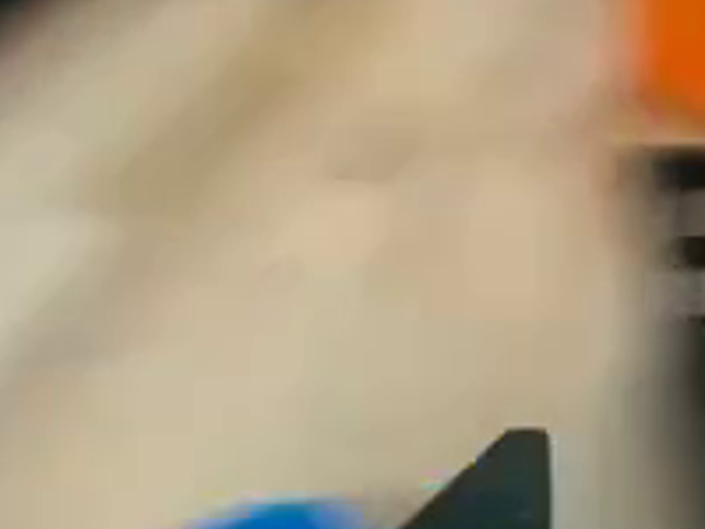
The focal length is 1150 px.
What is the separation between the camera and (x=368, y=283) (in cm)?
31.9

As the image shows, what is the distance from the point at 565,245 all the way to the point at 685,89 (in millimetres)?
85

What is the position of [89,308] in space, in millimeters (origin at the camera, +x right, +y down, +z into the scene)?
(-67, 12, 316)

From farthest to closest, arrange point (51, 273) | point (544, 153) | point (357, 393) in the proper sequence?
point (544, 153) > point (51, 273) > point (357, 393)

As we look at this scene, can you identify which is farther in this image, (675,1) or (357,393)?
(675,1)

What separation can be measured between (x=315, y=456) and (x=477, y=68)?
0.17 m

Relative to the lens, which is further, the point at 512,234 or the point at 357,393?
the point at 512,234

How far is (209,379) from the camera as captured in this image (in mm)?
296

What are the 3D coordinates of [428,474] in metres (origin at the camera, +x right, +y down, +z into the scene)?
(0.019, 0.049, 0.269)

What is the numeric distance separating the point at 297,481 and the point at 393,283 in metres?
0.07

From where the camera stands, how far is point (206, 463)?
10.84 inches

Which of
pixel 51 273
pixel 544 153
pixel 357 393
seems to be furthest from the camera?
pixel 544 153

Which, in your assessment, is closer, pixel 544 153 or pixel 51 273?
pixel 51 273

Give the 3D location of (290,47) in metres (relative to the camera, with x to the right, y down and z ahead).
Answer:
(-0.020, -0.075, 0.408)

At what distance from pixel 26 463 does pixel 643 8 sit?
0.744 feet

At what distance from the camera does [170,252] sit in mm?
331

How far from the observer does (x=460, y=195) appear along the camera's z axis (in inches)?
13.59

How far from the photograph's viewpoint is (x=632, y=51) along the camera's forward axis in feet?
1.32

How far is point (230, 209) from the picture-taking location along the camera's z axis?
0.34m

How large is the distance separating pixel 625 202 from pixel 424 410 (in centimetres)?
10.2

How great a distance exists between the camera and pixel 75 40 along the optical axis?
0.41 metres

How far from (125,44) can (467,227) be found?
15.0 centimetres

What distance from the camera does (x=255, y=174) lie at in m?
0.36
